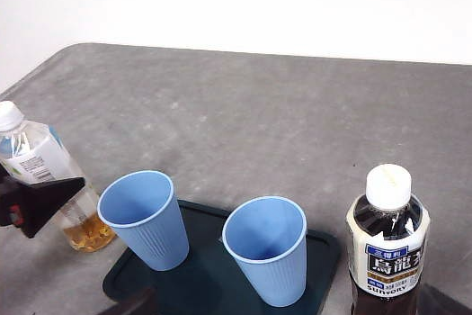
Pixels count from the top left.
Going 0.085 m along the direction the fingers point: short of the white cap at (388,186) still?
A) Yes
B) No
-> A)
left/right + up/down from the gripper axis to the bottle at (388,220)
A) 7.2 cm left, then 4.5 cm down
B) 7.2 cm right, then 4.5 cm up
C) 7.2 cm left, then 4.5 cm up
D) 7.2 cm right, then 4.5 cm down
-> D)
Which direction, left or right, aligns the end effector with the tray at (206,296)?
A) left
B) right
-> A)
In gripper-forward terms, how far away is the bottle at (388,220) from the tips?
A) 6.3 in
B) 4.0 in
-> A)
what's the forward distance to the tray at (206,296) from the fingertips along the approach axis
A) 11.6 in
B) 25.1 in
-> A)
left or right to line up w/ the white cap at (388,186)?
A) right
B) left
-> A)
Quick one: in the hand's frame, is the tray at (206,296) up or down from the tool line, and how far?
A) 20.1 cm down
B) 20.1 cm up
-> A)
